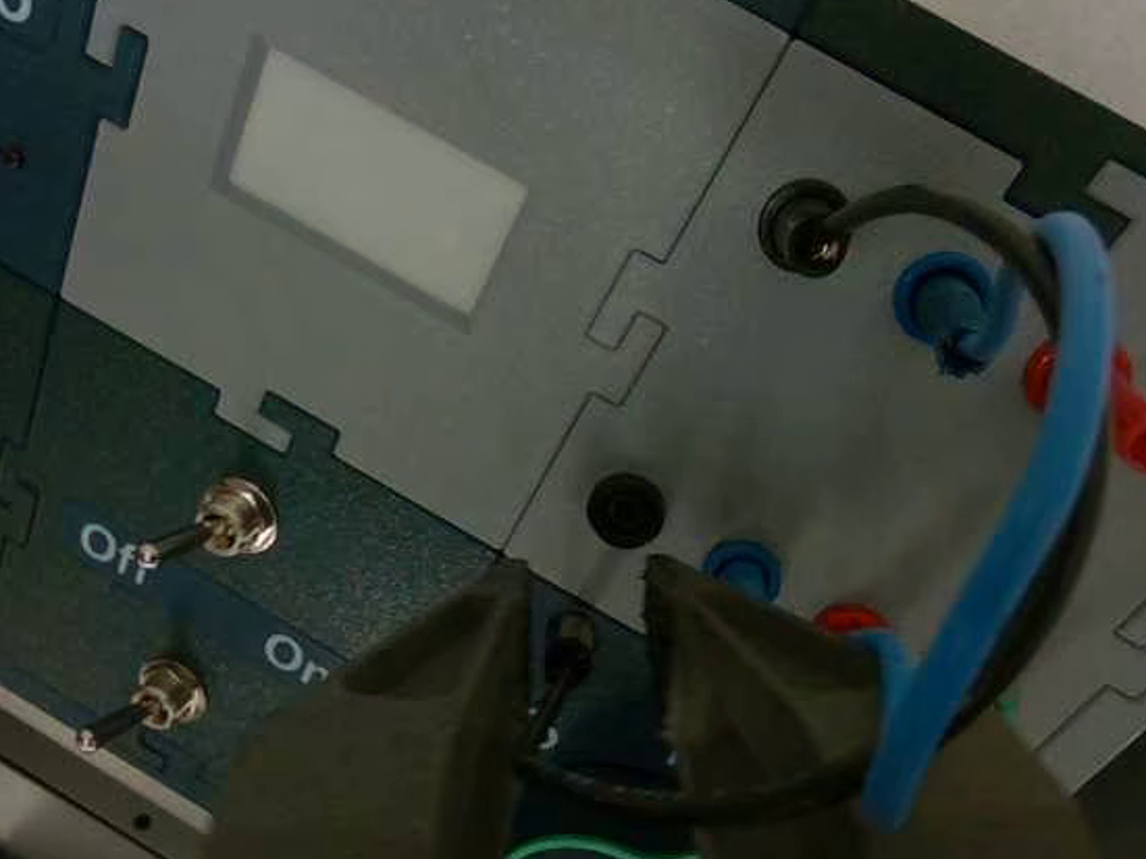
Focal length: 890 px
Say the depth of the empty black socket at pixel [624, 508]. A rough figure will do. 16 centimetres, roughly.
